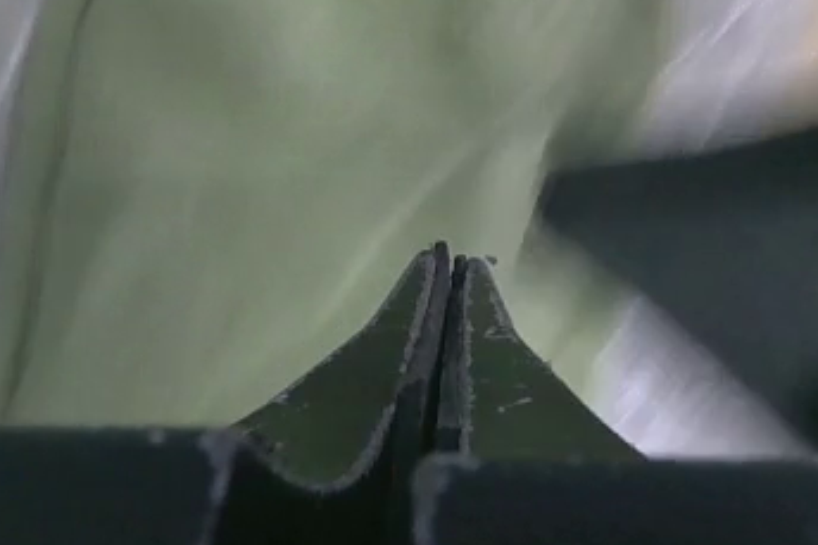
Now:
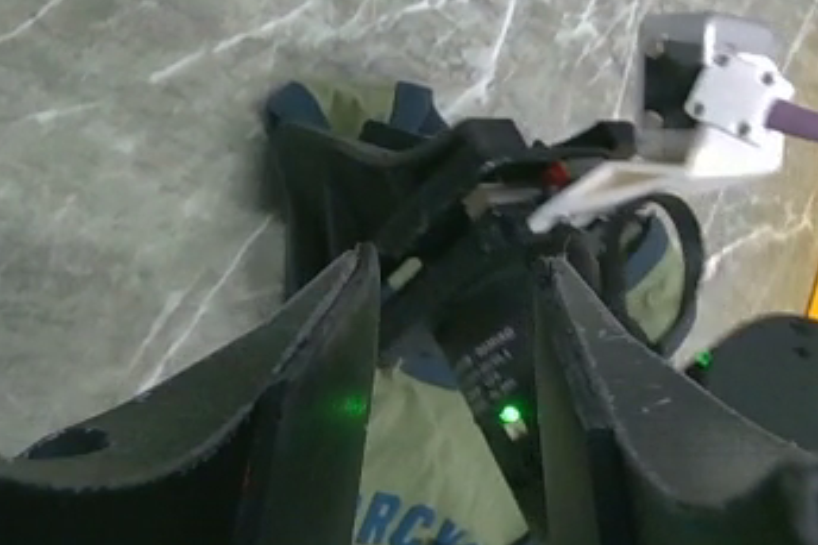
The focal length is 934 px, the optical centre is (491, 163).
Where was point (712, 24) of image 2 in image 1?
moved
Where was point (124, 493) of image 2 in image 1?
on the gripper
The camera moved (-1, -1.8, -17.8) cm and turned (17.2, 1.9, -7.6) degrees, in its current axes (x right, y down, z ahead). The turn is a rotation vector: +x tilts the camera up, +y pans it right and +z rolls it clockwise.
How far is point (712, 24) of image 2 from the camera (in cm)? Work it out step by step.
Match in image 1: it moved, so can't triangulate
Depth by eye ~ 24.1 cm
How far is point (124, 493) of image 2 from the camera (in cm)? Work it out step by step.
Match in image 1: it moves with the camera, so can't triangulate
Depth by eye ~ 5.3 cm
